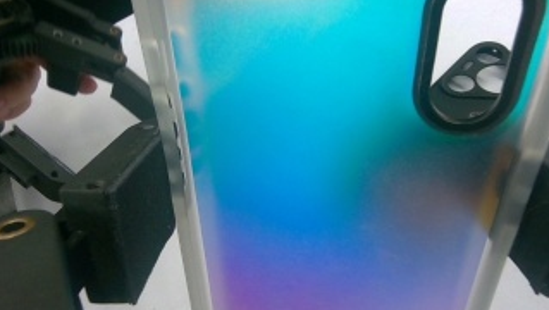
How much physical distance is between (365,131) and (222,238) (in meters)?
0.043

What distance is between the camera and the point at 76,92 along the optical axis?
24.0 centimetres

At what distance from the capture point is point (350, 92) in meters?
0.073

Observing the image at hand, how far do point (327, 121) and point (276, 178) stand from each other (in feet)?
0.057

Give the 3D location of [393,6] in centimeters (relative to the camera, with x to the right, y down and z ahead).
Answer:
(2.1, -2.6, 6.4)

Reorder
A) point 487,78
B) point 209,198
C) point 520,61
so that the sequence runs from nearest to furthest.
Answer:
point 520,61, point 209,198, point 487,78

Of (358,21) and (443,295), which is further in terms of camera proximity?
(443,295)

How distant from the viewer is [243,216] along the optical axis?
89 mm

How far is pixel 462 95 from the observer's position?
25.2 cm

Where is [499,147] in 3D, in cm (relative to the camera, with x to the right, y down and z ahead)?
(4.6, -0.2, 7.3)

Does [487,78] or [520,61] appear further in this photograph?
[487,78]

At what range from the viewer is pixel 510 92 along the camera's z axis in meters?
0.068

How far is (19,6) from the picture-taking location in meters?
0.208

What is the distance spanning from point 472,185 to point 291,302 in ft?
0.178

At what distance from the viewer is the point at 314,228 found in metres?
0.088

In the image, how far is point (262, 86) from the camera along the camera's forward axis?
0.244 feet

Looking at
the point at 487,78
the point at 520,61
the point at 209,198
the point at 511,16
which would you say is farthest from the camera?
the point at 511,16

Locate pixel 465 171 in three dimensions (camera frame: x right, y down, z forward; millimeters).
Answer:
(40, 3, 77)

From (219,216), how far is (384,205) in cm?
3.8

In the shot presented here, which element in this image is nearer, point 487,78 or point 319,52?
point 319,52

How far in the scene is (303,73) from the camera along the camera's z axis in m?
0.072
